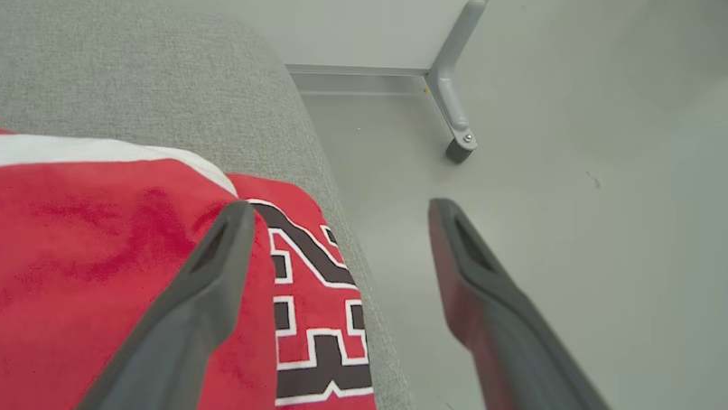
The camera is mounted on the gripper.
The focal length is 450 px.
Please tell me the depth of the floor at (648, 215) as seen from the camera. Measure in millimetres. 995
Estimate the camera's range to the point at (710, 174). Measure in millimetres. 1112
Estimate the true distance between the point at (490, 154) and the point at (174, 122). Measure in millimetres. 796
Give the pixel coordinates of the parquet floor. no parquet floor in view
